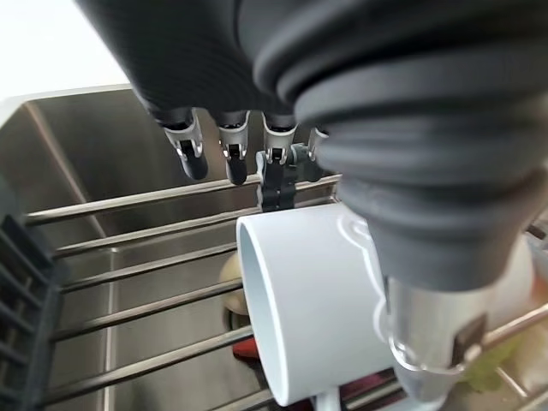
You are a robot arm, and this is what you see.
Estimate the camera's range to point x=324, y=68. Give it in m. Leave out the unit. 0.056
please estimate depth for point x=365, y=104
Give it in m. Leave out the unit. 0.053
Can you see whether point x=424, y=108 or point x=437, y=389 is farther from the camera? point x=437, y=389
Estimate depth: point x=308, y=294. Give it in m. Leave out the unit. 0.097
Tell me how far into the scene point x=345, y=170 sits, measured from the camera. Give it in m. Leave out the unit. 0.063
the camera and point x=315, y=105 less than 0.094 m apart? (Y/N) Y.
